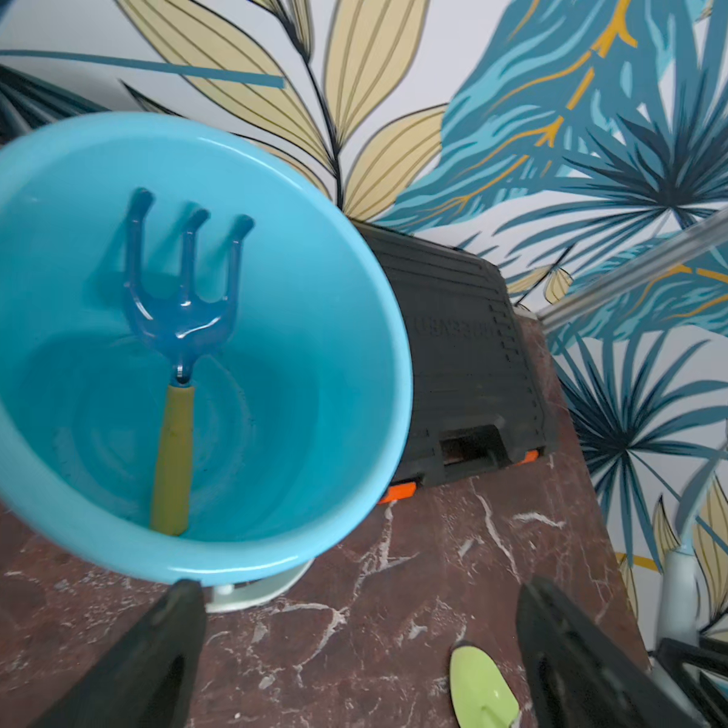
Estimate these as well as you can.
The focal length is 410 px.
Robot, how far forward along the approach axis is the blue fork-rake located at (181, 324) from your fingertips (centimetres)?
About 18.1 cm.
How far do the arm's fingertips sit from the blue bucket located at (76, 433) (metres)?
About 0.276 m.
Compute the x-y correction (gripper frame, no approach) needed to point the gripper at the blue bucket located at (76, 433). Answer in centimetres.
Left 20.0 cm, then down 8.3 cm.
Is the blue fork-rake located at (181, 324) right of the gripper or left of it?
Left.
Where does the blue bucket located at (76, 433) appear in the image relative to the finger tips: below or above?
Above.
